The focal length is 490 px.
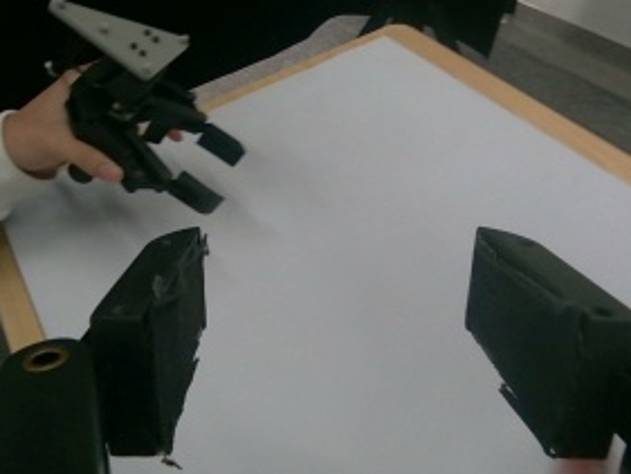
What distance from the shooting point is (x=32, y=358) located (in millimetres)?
64

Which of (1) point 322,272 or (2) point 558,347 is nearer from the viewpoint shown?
(2) point 558,347

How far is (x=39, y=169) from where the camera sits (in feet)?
1.313

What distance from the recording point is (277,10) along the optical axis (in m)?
0.967

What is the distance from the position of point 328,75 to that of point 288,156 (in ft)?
0.462

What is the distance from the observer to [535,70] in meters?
1.645

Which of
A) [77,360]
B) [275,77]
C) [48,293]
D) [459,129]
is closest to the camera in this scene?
[77,360]

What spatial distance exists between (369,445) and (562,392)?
27.8 cm

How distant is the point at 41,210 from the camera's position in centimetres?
45.7

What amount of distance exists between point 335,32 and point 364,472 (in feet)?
4.843

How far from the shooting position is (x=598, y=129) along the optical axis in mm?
1473

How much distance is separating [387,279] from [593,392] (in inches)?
13.12

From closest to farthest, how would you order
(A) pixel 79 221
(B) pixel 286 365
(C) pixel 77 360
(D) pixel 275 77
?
(C) pixel 77 360 < (B) pixel 286 365 < (A) pixel 79 221 < (D) pixel 275 77

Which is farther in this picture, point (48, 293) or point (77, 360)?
point (48, 293)

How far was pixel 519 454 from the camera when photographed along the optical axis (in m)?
0.323

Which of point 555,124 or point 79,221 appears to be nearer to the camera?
point 79,221

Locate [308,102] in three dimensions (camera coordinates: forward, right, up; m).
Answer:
(0.546, -0.008, 0.151)

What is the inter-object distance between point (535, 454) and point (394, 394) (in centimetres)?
9.7

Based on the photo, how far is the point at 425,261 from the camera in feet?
1.363

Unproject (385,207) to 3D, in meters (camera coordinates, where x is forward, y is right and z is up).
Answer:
(0.451, 0.063, 0.027)

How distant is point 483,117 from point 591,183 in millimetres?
125

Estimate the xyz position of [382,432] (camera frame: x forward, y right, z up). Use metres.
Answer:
(0.332, 0.045, -0.132)

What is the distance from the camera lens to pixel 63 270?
41.5cm
